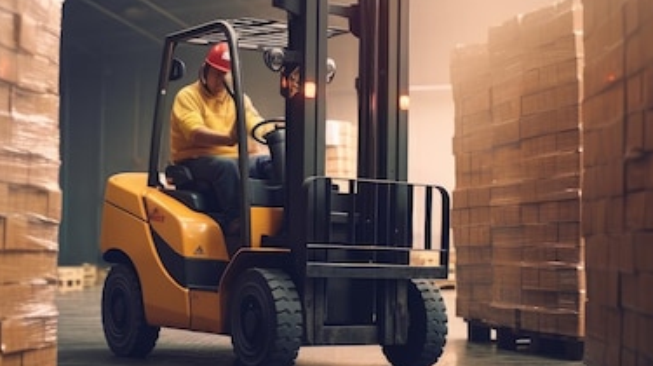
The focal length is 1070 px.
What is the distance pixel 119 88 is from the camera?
21685 millimetres

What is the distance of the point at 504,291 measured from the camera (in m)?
7.57

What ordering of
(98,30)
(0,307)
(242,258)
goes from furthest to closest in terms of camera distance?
(98,30), (242,258), (0,307)

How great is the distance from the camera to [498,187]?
7621 mm

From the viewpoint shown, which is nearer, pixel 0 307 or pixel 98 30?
pixel 0 307

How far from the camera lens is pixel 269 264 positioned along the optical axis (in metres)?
6.37

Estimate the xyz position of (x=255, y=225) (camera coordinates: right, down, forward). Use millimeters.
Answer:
(-437, 261, 6544)

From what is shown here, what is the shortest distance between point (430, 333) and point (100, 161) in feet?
52.7

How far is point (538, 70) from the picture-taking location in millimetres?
7149

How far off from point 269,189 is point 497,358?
1950 millimetres

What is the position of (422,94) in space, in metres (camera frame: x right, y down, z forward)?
(1.62, -1.49, 18.25)

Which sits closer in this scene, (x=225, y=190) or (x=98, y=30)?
(x=225, y=190)

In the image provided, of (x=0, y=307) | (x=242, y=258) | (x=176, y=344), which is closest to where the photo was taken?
(x=0, y=307)

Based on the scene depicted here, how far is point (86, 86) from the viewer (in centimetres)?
2177

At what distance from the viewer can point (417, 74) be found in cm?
1805

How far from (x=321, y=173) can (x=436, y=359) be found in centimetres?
130

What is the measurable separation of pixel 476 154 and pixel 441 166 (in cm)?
1029

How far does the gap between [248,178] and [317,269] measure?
764 millimetres

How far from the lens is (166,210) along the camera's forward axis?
6794mm

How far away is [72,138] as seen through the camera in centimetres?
2174

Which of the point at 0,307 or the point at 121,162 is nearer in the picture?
the point at 0,307

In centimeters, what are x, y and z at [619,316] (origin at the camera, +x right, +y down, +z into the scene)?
(112, 51, 417)

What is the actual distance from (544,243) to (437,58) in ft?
36.3
